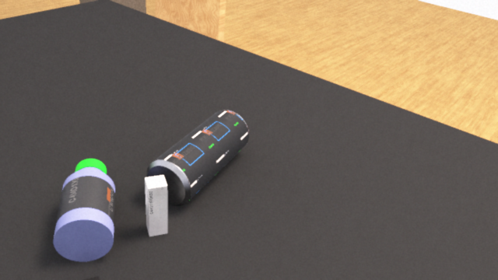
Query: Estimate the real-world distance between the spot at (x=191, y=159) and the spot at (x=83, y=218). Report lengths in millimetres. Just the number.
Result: 121
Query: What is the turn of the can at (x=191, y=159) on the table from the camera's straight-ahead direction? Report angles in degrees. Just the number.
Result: 24
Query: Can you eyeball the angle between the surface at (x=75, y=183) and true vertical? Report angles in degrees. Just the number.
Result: 69
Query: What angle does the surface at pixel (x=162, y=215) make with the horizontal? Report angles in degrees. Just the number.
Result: 90
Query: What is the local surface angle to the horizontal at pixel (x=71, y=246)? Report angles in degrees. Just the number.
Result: 90
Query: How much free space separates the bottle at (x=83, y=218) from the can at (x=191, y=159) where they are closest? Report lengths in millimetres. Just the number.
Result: 33
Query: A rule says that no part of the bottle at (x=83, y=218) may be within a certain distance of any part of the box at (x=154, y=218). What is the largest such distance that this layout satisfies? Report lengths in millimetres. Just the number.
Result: 28
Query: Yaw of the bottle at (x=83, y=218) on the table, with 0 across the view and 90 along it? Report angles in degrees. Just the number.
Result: 77
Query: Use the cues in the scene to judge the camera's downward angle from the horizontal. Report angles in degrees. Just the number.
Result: 32
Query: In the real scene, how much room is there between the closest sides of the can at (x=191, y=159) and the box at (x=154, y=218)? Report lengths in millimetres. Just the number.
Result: 21
